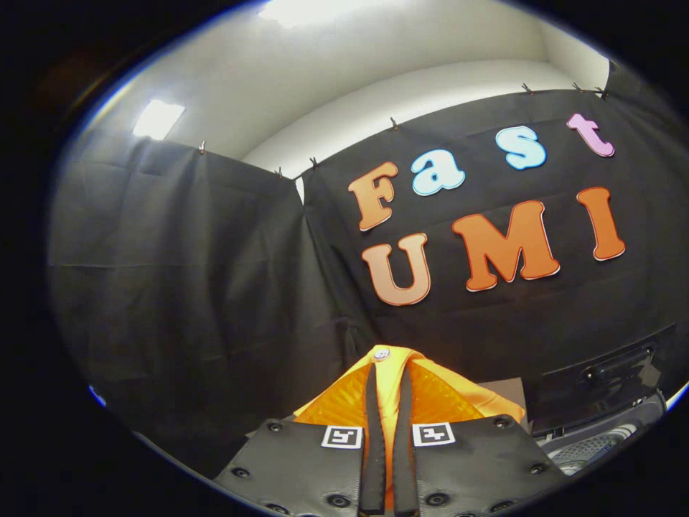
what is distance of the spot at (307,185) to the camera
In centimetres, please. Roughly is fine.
~134cm.
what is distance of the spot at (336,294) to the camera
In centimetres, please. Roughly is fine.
~113cm.
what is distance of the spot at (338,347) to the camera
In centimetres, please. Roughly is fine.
~101cm.
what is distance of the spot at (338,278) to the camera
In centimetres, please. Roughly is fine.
~114cm.
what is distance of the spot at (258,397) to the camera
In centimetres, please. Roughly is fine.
~65cm.
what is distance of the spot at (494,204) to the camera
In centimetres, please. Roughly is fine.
~73cm.
